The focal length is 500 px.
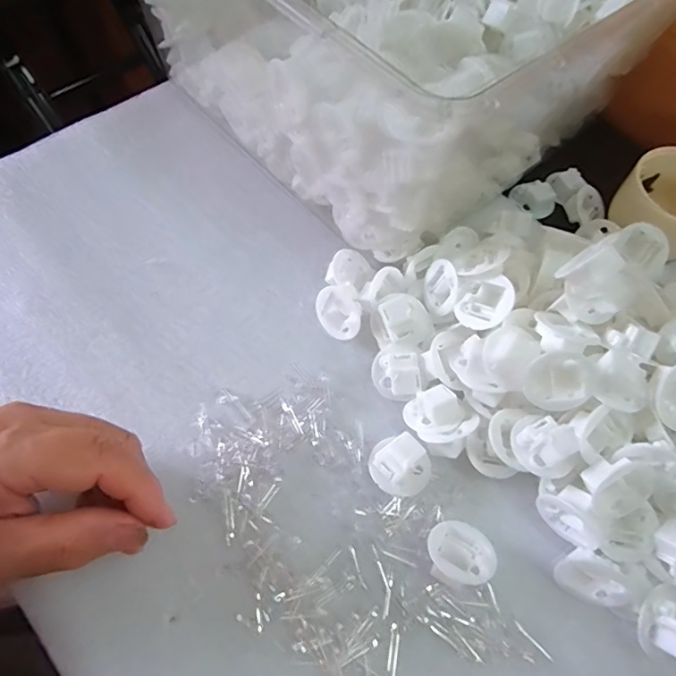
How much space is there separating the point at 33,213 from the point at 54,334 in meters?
0.10

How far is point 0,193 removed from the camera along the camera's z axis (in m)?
0.34

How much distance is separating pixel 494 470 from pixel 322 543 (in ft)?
0.32

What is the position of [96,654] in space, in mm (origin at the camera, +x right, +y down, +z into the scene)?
(-109, 142, 226)

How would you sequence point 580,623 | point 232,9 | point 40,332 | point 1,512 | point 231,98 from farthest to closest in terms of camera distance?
point 232,9 > point 231,98 > point 40,332 > point 580,623 > point 1,512

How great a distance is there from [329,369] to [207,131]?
20.5cm

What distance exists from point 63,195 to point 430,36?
10.30 inches

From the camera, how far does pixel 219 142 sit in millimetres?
364

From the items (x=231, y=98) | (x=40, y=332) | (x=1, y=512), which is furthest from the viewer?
(x=231, y=98)

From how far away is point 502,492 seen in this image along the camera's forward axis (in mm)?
271

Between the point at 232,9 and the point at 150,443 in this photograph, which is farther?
the point at 232,9

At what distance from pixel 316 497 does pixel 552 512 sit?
4.76 inches

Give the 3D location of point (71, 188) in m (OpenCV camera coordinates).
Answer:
(-0.182, -0.102, 0.342)

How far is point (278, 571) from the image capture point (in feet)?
0.79

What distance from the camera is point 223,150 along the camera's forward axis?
1.190 feet

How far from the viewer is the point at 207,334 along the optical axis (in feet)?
1.00

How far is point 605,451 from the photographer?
0.25 metres

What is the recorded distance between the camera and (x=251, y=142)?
0.34 meters

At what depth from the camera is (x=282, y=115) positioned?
0.29 m

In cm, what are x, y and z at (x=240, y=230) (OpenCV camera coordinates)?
(-6.6, -7.3, 33.9)

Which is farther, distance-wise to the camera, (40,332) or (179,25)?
(179,25)

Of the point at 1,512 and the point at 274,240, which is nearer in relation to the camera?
the point at 1,512

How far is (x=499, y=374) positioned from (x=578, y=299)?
5.6 centimetres
